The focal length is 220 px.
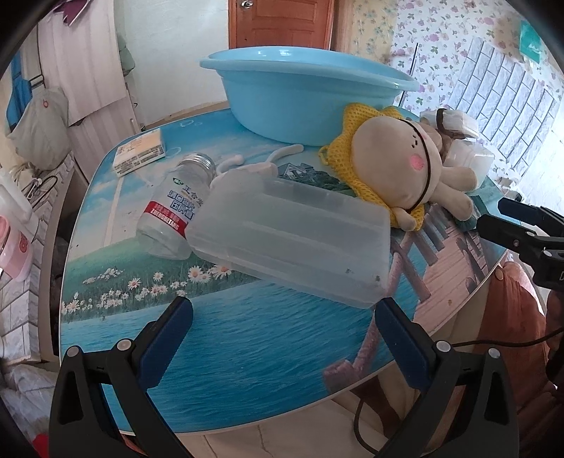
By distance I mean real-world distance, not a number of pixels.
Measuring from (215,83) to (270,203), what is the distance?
1.654 m

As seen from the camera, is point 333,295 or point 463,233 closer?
point 333,295

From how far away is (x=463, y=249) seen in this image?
14.5 centimetres

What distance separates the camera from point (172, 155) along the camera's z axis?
20.6cm

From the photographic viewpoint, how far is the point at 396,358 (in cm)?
7.6

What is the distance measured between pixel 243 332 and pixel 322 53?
1.290 ft

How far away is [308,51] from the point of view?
259 mm

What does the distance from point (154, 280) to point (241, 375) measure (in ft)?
0.268

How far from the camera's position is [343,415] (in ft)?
0.278

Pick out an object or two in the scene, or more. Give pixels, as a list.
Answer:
- frosted clear plastic box (293,240)
- toppled clear plastic bottle (176,208)

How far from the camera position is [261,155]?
20.2 cm

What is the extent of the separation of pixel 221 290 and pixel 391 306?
0.094 metres

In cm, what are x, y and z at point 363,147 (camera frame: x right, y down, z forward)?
(5.6, -6.2, 13.6)

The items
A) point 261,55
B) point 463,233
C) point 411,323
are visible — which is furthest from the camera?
point 261,55

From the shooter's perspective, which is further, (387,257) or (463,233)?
(463,233)

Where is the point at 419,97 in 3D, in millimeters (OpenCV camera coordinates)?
(936, -952, 1041)

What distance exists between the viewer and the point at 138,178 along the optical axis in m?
0.184

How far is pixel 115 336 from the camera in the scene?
0.316 ft
